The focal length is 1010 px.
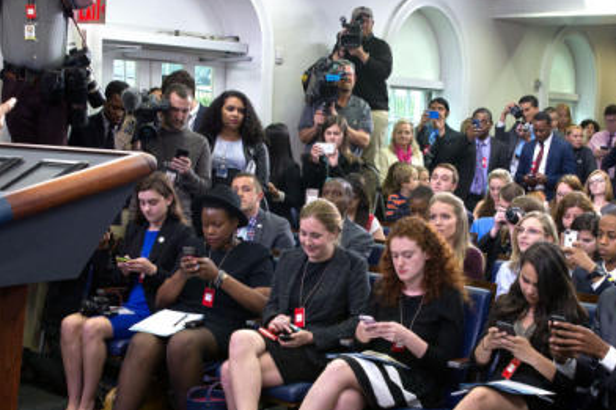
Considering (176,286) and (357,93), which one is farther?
(357,93)

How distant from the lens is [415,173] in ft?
22.8

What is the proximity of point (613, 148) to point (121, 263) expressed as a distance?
20.2 ft

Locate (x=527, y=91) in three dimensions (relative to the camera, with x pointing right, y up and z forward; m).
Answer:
(2.94, 1.51, 13.62)

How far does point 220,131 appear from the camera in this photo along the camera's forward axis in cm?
668

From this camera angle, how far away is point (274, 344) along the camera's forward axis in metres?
4.10

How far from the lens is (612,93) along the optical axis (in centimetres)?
1633

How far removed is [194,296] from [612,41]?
42.9 ft

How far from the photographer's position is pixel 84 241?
2336 mm

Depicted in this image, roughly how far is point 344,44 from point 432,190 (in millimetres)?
3020

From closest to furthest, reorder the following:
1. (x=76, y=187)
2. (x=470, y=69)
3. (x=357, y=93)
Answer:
(x=76, y=187) → (x=357, y=93) → (x=470, y=69)

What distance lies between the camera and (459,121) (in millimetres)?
12412

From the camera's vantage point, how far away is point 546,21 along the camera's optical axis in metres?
13.5

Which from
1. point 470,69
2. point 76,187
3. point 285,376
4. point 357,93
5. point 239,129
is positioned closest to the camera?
point 76,187

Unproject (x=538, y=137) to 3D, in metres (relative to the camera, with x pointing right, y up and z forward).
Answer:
(2.09, 0.61, 9.20)

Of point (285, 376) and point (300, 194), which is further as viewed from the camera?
point (300, 194)

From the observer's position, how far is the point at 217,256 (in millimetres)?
4750

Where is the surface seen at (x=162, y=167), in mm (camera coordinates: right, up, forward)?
(-830, 210, 5776)

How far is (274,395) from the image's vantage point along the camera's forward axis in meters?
4.02

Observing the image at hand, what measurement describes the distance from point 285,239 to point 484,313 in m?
1.44

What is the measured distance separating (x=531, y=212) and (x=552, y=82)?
35.6 feet

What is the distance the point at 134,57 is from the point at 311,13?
6.61ft
